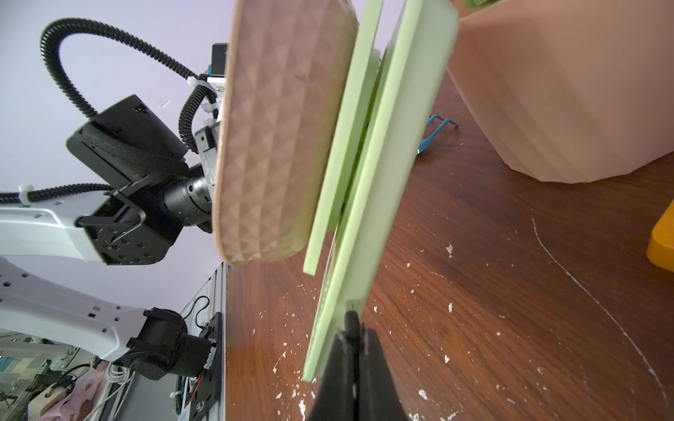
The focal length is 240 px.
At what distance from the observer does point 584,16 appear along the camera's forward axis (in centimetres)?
12.1

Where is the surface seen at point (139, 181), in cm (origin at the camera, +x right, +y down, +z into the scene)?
(-20.5, -2.8, 23.0)

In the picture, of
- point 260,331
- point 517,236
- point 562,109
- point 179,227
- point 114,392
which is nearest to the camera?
point 562,109

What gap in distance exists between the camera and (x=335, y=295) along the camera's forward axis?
10.3 cm

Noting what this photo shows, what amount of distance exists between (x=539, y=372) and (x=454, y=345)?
0.203 ft

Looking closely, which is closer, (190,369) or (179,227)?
(179,227)

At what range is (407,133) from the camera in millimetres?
87

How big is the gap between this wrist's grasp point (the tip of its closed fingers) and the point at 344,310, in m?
0.016

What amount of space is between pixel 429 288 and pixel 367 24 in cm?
24.7

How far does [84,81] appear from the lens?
46.9 cm

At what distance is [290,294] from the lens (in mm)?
421

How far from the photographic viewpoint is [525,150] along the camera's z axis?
21.9 cm

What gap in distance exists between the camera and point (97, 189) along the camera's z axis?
0.267 m

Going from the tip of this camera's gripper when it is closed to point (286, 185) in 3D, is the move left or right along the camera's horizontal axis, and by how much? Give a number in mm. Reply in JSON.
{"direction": "left", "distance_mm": 26}

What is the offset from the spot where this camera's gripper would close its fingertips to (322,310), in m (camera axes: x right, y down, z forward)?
(-0.012, -0.009, 0.012)

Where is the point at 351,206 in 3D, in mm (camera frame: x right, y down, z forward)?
(1, -2, 99)

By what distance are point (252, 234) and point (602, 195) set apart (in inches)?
11.22

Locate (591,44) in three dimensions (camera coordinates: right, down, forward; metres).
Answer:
(0.134, -0.087, 0.130)

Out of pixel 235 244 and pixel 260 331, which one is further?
pixel 260 331

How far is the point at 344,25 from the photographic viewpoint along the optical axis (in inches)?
3.29

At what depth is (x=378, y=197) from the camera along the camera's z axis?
93 millimetres

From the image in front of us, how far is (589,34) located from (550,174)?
0.135m

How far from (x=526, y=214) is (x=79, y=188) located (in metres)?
0.479

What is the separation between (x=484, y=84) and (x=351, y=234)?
0.168m

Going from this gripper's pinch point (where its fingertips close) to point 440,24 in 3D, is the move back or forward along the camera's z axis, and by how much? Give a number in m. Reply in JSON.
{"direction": "back", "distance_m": 0.018}

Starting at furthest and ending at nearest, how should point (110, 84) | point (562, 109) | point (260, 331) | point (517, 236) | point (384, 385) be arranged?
point (110, 84) > point (260, 331) > point (517, 236) > point (562, 109) > point (384, 385)

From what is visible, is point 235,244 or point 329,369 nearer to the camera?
point 329,369
